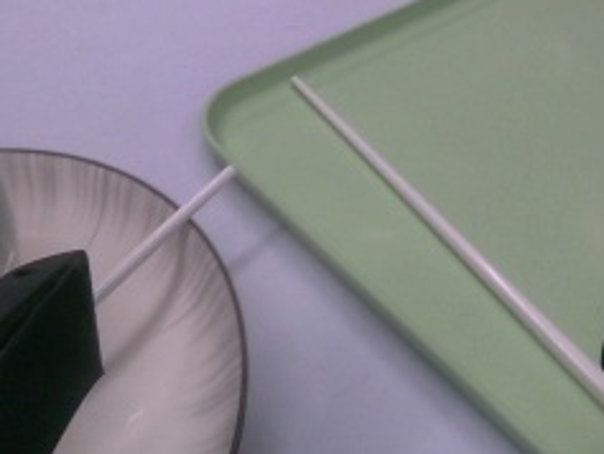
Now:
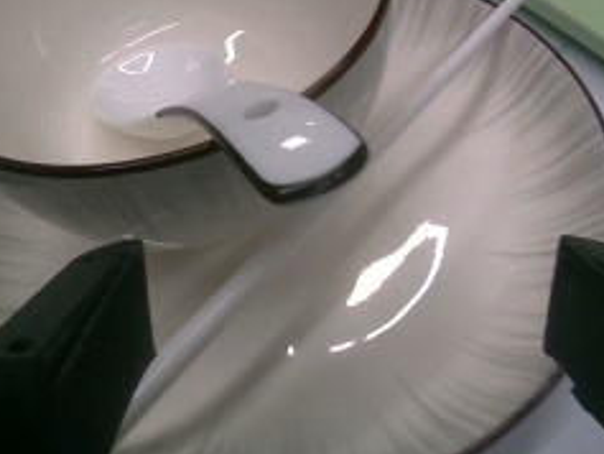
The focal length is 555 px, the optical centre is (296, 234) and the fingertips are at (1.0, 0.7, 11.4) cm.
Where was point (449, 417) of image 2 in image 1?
out of view
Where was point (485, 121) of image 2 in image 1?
[169, 323]
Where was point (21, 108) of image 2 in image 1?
out of view
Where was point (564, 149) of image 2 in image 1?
[218, 366]
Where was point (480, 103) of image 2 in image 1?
[169, 302]
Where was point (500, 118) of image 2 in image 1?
[181, 322]
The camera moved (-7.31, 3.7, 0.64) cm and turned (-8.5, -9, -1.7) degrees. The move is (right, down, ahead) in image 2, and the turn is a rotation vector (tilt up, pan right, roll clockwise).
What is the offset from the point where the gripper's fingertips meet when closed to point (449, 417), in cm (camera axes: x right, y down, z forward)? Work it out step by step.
Match in image 1: out of view, so can't triangulate
Depth by eye: about 12.4 cm
Right of the camera = (x - centre x) * depth / focal length = (449 - 296) * 12.4 / 555 = 3.4 cm
Down from the camera = (y - centre y) * depth / focal length = (417 - 234) * 12.4 / 555 = 4.1 cm
Offset = (right, down, depth) - fingertips = (3.4, 4.1, 12.4) - (1.0, 0.7, 11.4) = (2.4, 3.4, 1.0) cm
If I closed now, would that point be between the fingertips? no
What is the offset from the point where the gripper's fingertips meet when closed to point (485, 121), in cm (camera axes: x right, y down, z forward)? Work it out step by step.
Match in image 1: (169, 323)
Lens distortion: small
With the camera's turn undone = (169, 323) rotated by (8.5, 9, 1.7) degrees = (258, 236)
Parallax in x = 258 - 485 = -227 px
Pixels from centre = 258 - 296 = -38 px
Depth = (focal length * move right - pixels from centre * move ahead) / parallax = (555 * (-7.31) - (-38) * 0.64) / (-227) = (-4057.05 - (-24.32)) / (-227) = -4032.73 / (-227) = 17.8 cm
Right of the camera = (x - centre x) * depth / focal length = (485 - 296) * 17.8 / 555 = 6.1 cm
Down from the camera = (y - centre y) * depth / focal length = (121 - 234) * 17.8 / 555 = -3.6 cm
Offset = (right, down, depth) - fingertips = (6.1, -3.6, 17.8) - (1.0, 0.7, 11.4) = (5.1, -4.3, 6.4) cm
If I closed now, would that point be between the fingertips? no
